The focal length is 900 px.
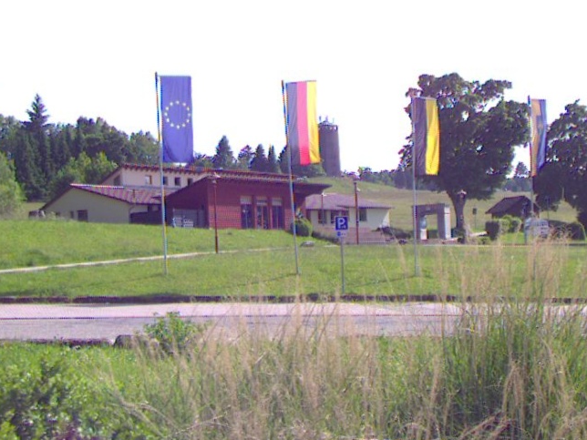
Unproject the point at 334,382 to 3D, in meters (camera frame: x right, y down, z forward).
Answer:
(0.14, 0.54, 3.10)

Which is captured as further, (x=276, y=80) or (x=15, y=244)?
(x=15, y=244)

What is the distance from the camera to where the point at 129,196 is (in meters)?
75.4

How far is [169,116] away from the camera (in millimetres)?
32671

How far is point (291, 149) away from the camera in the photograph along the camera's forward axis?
112 ft

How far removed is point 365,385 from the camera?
9.52ft

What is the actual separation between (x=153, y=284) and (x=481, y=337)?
27.1 m

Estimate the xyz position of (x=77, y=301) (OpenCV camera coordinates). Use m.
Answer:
(-6.28, 2.29, 25.62)

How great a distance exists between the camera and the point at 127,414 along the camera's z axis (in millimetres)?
7803

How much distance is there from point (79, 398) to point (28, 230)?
1418 inches

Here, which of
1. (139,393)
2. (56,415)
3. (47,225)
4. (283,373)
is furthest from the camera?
(47,225)

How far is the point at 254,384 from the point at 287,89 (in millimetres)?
31486

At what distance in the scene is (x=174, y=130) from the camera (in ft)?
107

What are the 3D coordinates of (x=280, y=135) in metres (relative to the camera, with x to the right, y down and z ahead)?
(-0.55, -3.05, 34.05)

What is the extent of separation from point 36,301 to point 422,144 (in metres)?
17.3

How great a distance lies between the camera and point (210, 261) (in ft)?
112

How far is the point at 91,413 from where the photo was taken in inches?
303

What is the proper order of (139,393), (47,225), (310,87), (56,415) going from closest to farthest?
1. (56,415)
2. (139,393)
3. (310,87)
4. (47,225)

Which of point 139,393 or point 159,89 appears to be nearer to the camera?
point 139,393

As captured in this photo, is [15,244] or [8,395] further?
[15,244]

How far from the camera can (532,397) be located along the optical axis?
292cm

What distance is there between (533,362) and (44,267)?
29773 mm

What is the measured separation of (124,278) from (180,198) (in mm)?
46621
